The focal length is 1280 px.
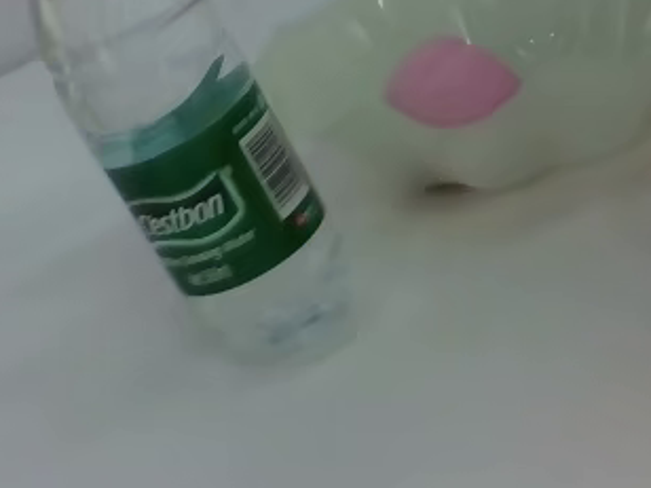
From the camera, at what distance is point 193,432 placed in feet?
1.406

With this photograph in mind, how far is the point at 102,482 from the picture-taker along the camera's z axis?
41.8cm

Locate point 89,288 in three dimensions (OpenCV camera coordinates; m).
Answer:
(-0.103, 0.019, 0.559)

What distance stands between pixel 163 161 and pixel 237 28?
454 mm

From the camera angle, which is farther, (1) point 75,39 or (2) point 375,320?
(2) point 375,320

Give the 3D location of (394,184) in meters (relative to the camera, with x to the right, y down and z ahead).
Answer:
(0.029, -0.025, 0.538)

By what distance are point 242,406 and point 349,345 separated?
0.146 feet

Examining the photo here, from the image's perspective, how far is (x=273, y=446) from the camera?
16.00 inches

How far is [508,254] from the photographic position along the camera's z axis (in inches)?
18.62

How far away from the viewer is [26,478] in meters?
0.435

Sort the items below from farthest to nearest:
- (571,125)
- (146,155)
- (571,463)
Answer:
(571,125) → (146,155) → (571,463)

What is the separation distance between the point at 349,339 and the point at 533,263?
0.072m

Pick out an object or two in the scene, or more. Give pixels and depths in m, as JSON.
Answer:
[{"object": "green-labelled bottle", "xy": [206, 159], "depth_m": 0.406}]

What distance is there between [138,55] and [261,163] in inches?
2.13

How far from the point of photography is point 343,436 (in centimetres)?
40.1

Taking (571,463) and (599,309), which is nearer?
(571,463)

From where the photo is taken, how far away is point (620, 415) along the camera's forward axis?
0.369 m

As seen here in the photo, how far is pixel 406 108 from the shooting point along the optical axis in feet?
1.618
